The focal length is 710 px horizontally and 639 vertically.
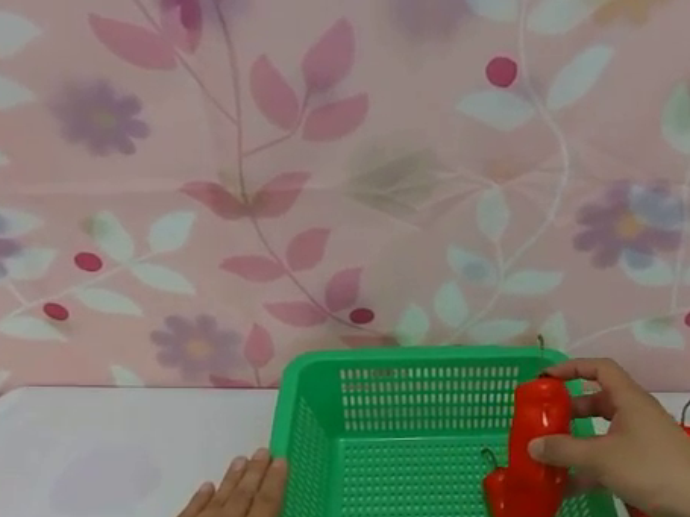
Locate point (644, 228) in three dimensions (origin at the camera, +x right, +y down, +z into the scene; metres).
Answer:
(0.259, -0.029, 0.597)

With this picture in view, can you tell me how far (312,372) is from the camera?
653 millimetres

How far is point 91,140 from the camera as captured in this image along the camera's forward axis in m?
0.606

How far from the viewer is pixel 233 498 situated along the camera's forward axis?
1.683 feet

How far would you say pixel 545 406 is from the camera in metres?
0.486

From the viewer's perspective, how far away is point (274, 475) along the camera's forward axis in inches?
20.86

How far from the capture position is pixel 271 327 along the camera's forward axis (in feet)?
2.342

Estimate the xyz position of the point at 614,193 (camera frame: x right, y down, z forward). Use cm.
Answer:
(22.5, -6.0, 58.5)

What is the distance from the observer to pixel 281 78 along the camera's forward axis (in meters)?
0.548

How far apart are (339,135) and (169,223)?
0.186 metres

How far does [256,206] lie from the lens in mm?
632

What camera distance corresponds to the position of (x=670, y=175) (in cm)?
57.0

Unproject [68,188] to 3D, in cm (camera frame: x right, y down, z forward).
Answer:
(-22.9, -6.1, 63.9)
